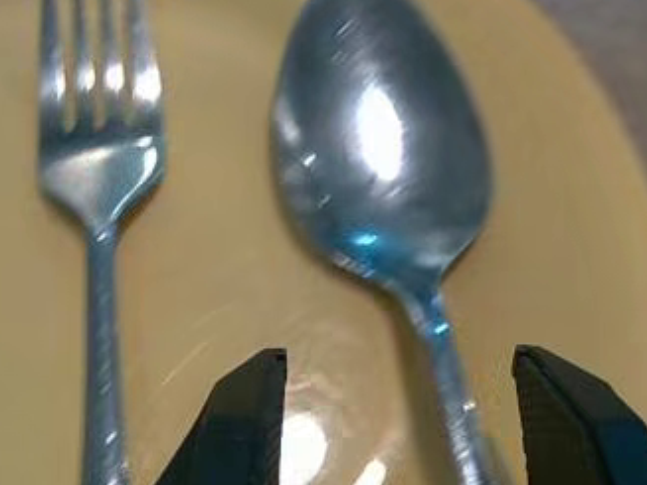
The distance between the lens and the spot at pixel <359, 406> is 12.7 cm.
Along the camera's viewing axis, the spot at pixel <70, 121> is 14.6 cm out.
In this image, the depth of the spot at pixel <463, 460> is roughly 12.0 cm.
